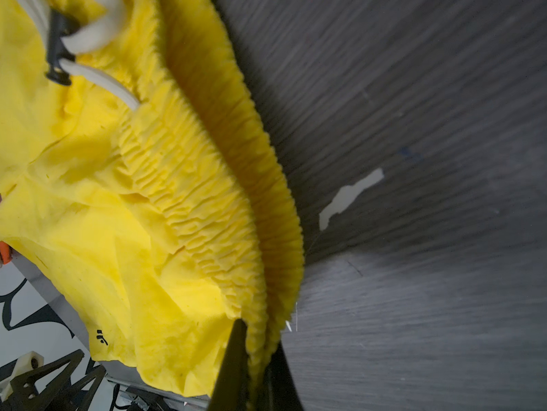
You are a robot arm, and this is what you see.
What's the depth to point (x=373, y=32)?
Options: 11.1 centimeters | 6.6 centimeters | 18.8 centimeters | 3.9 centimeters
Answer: 6.6 centimeters
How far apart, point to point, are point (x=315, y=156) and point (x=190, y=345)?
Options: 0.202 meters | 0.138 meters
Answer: 0.138 meters
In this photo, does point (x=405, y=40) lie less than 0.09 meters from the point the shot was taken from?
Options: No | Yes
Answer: Yes
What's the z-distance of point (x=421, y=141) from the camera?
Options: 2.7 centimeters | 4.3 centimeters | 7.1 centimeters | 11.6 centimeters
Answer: 7.1 centimeters
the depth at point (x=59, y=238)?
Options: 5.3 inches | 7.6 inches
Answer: 7.6 inches
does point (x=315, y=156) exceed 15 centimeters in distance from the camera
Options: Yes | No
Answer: No
